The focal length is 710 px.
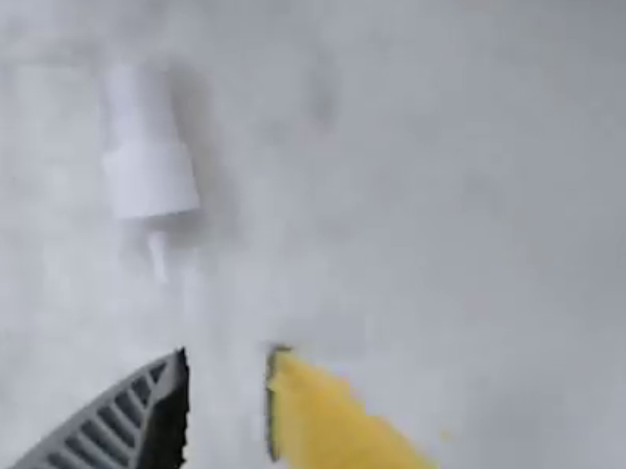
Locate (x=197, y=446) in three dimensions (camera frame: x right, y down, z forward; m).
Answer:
(-0.031, 0.058, 0.189)

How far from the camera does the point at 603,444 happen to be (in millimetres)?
165

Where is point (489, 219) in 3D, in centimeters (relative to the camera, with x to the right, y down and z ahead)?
(3.9, -0.3, 16.3)

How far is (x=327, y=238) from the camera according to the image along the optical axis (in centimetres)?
17.1

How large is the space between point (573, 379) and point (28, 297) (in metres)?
0.14

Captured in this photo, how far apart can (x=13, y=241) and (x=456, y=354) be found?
0.398 ft

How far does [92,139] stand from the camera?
0.586ft

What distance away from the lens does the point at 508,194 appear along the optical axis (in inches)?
6.36

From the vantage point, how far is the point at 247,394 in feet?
0.60

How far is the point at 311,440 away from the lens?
110 mm

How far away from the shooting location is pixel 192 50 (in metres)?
0.17

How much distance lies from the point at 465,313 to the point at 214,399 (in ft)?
0.22

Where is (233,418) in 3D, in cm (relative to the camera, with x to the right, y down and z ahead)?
(-2.1, 4.8, 18.4)

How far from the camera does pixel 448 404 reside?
0.560 ft

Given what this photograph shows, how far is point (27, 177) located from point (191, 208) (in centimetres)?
4.9

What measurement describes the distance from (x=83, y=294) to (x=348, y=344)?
0.07 metres

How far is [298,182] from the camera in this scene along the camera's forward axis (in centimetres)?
17.0
